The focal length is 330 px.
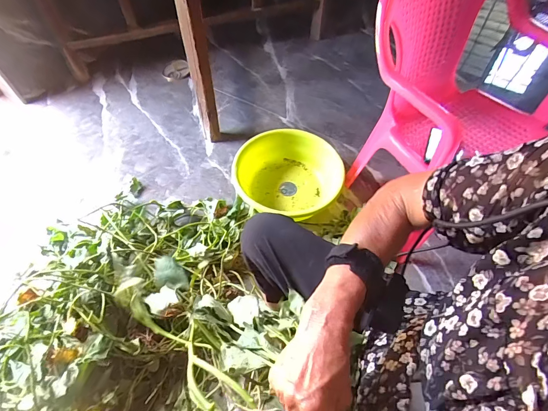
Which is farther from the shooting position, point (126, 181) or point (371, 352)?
point (126, 181)

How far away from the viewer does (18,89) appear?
145.7cm

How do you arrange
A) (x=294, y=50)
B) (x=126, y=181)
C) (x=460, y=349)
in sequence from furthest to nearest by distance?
(x=294, y=50) > (x=126, y=181) > (x=460, y=349)

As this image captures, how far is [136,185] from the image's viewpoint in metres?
1.187

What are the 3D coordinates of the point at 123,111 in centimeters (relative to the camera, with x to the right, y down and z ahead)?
(-67.8, -42.2, 146.6)

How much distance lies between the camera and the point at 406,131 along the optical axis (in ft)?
3.004

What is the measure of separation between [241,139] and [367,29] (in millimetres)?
1607

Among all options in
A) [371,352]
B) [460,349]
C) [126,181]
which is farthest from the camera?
[126,181]

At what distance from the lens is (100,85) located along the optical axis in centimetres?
157.8

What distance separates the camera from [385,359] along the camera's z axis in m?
0.370

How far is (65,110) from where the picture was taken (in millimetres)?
1450

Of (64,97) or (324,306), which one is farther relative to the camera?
(64,97)

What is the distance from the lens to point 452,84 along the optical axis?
983 mm

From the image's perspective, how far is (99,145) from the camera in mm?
1330

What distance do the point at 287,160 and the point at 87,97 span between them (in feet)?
3.344

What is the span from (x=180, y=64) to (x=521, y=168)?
176.5 cm

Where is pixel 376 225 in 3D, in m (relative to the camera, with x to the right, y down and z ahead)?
(0.121, 0.024, 0.384)

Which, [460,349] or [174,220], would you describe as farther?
[174,220]

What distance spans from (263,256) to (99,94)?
1.404 m

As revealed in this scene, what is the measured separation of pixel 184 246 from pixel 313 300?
0.691 m

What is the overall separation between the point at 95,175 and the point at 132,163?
0.138 m

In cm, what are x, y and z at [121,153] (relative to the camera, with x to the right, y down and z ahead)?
(-60.5, -20.7, 129.1)

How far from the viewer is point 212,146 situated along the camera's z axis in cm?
132.0
